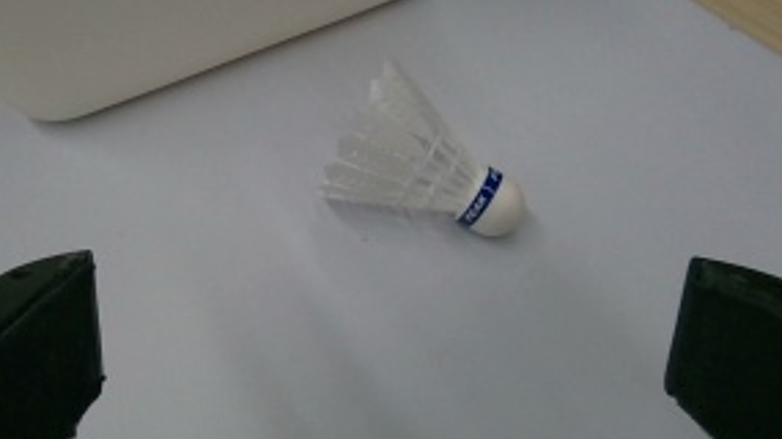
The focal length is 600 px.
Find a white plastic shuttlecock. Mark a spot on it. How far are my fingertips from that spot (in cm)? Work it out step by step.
Where the fingertips would meet: pixel (370, 262), depth ≈ 11.2 cm
White plastic shuttlecock: pixel (407, 165), depth ≈ 23.2 cm
Ahead = object depth - fingertip depth = 23.2 - 11.2 = 12.0 cm
Right of the fingertips ≈ 2.4 cm
Down from the fingertips ≈ -3.0 cm
Total distance = √(ahead² + right² + down²) = √(12.0² + 2.4² + (-3.0)²) = 12.6 cm
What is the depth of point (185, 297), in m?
0.238
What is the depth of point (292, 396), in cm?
21.4
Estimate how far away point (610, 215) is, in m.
0.254
